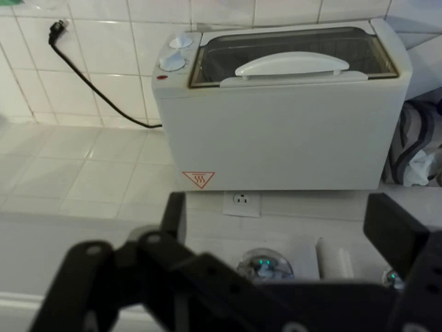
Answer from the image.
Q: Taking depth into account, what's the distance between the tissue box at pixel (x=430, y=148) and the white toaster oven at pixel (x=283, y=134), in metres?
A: 0.297 m
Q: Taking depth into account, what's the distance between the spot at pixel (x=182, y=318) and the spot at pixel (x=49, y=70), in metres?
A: 0.754 m
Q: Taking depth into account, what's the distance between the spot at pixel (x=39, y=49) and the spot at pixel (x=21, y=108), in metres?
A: 0.186 m
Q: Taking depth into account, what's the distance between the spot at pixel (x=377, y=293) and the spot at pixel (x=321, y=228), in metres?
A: 0.545 m
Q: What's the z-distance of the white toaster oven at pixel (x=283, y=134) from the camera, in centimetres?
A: 52.4 cm
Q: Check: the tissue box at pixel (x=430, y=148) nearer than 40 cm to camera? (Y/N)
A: N
